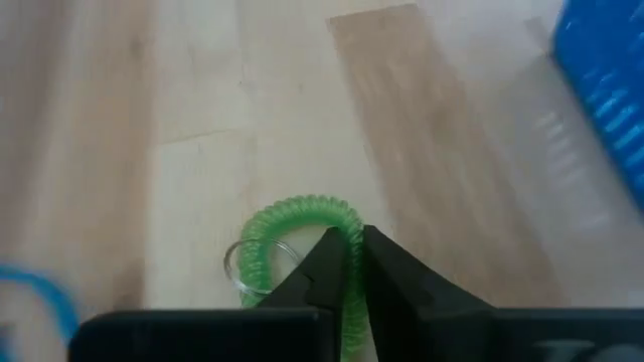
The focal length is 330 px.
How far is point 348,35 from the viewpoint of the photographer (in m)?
0.15

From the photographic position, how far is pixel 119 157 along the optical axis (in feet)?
0.42

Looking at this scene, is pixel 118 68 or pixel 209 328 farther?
pixel 118 68

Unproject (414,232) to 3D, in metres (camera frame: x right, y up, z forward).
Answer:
(0.030, -0.016, 0.110)

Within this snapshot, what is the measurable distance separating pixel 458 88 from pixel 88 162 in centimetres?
15.2

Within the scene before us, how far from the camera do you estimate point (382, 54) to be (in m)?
0.14

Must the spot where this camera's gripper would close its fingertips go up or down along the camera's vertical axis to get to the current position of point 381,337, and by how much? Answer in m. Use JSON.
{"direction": "down", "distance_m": 0.018}

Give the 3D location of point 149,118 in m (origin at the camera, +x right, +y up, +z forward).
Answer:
(-0.073, 0.028, 0.135)

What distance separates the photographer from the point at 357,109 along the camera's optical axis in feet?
0.43

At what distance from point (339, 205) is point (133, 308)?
75mm

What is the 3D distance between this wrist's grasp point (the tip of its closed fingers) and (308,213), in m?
0.02

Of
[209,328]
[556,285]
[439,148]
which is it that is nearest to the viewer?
[209,328]

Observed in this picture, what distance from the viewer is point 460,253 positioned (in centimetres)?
10.6

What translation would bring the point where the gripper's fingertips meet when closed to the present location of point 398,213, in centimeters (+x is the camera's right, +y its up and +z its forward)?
(1.6, 0.9, 0.3)

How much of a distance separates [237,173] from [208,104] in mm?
37

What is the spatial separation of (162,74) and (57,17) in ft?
0.25

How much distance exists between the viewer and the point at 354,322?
9.8 cm

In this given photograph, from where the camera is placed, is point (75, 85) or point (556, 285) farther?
point (75, 85)

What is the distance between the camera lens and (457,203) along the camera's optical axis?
0.11 metres

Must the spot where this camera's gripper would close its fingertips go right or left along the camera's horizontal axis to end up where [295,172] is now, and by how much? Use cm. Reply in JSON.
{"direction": "left", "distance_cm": 2.1}

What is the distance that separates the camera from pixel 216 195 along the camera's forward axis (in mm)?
119

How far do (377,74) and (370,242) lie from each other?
79 millimetres

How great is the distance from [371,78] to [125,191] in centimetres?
10.7

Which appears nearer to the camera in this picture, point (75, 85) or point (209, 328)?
point (209, 328)

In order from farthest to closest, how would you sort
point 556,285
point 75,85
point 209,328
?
point 75,85
point 556,285
point 209,328

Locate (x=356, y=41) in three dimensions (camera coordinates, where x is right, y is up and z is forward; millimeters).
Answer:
(15, 65, 147)

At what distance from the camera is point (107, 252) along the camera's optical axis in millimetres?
112
